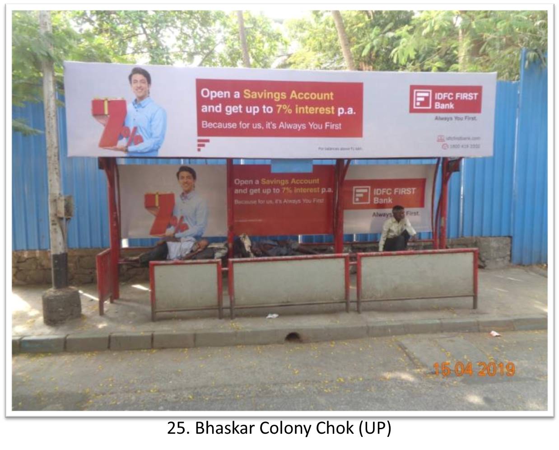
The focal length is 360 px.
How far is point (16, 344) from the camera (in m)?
4.434
